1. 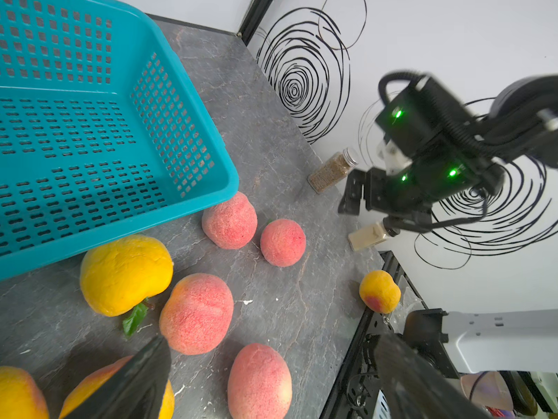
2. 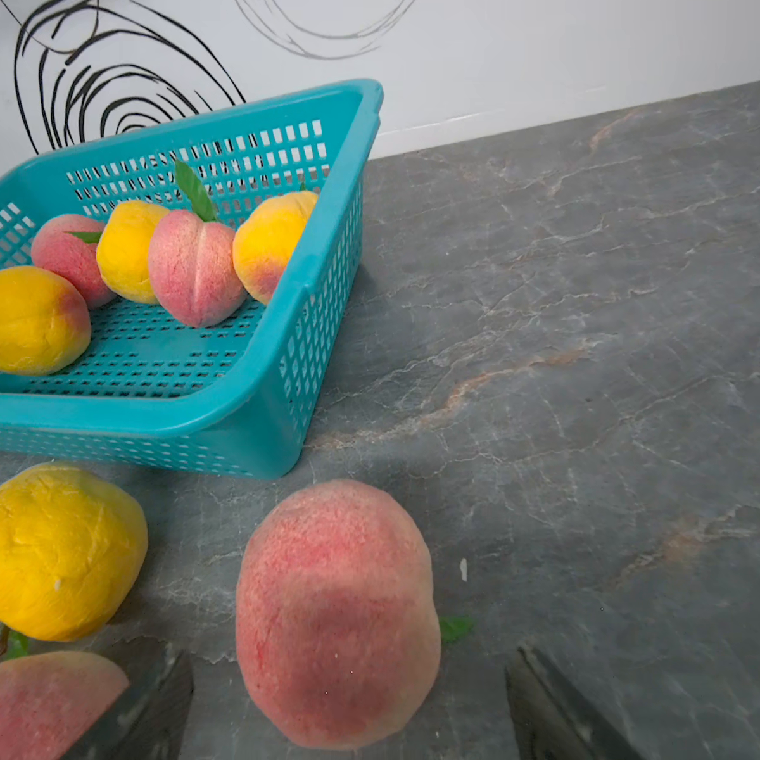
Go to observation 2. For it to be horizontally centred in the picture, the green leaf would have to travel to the right.
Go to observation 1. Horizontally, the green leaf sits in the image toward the left.
